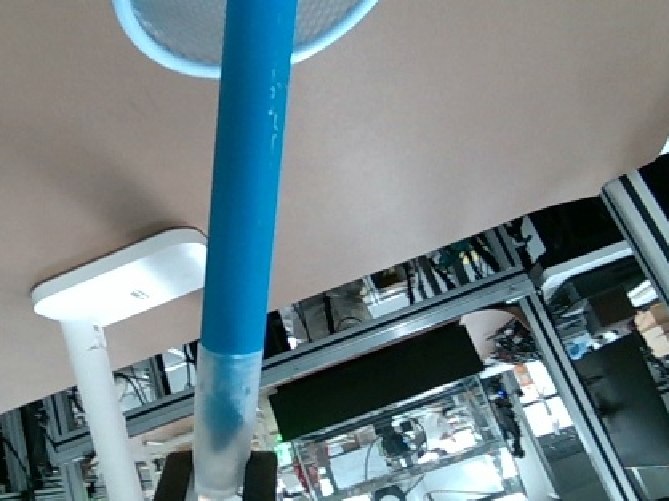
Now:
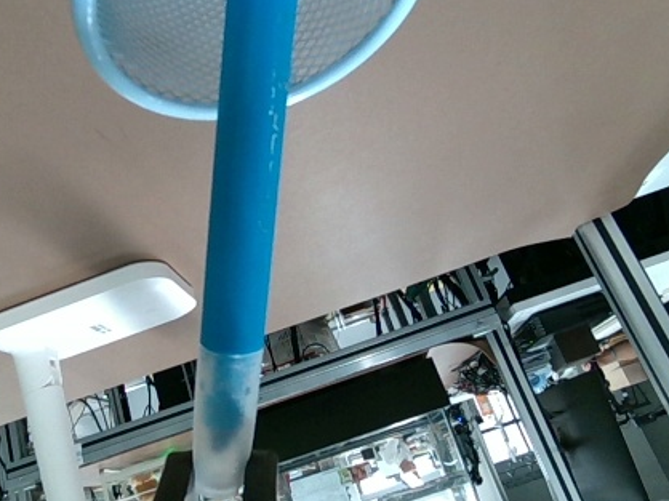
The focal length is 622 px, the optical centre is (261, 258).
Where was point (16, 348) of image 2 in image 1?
[63, 315]
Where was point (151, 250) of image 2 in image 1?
[184, 217]
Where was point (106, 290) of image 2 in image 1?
[143, 256]
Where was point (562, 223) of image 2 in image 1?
[587, 181]
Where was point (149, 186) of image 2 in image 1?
[179, 154]
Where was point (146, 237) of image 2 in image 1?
[179, 204]
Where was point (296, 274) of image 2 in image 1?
[324, 239]
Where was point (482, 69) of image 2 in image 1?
[492, 28]
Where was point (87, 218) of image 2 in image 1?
[123, 187]
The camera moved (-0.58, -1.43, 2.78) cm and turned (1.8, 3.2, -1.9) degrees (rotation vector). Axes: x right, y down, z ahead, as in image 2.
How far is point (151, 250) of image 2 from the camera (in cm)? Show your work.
Same point in image 1: (184, 217)
Lens distortion: small
With the camera's turn undone = (184, 217) rotated by (-1.8, -3.2, 1.9) degrees = (150, 233)
Parallax in y = 233 - 250 = -17 px
Pixels from centre = 233 - 258 = -25 px
Depth = (focal length * move down - pixels from centre * move ahead) / parallax = (622 * (-1.43) - (-25) * 2.78) / (-17) = (-889.46 - (-69.5)) / (-17) = -819.96 / (-17) = 48.2 cm
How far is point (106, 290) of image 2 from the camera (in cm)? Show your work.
Same point in image 1: (143, 256)
Lens distortion: small
With the camera's turn undone = (143, 256) rotated by (-1.8, -3.2, 1.9) degrees = (106, 271)
Parallax in y = 271 - 290 = -19 px
Pixels from centre = 271 - 258 = 13 px
Depth = (focal length * move down - pixels from centre * move ahead) / parallax = (622 * (-1.43) - 13 * 2.78) / (-19) = (-889.46 - 36.14) / (-19) = -925.6 / (-19) = 48.7 cm
